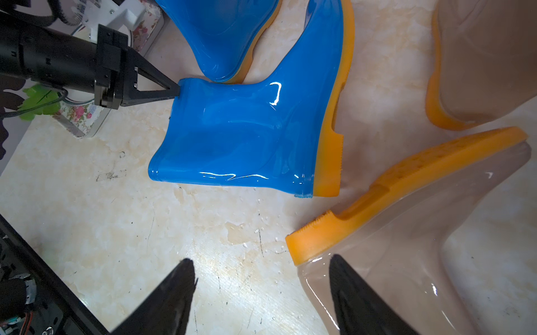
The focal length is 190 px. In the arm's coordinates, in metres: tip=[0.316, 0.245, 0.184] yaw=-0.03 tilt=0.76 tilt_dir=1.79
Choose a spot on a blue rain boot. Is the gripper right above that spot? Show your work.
Blue rain boot: at (247, 133)
Where the gripper would land: (288, 240)
Offset right in the picture ≈ -0.052 m
Offset up in the picture ≈ 0.125 m
Picture right, in the arm's axes = (cos(yaw), sin(yaw)) = (cos(-0.03), sin(-0.03)) = (1.000, -0.030)
Picture up, in the arm's axes = (-sin(yaw), cos(yaw)) = (0.030, 1.000)
Move = offset right × picture right + offset up × picture up = -0.052 × (1.000, -0.030) + 0.125 × (0.030, 1.000) = (-0.048, 0.127) m
New position = tip + move = (0.316, 0.245) + (-0.048, 0.127) = (0.268, 0.372) m
Distance to move = √((-0.048)² + 0.127²) = 0.136 m
Lined up (within 0.02 m)? 0.136 ≥ 0.02, so no
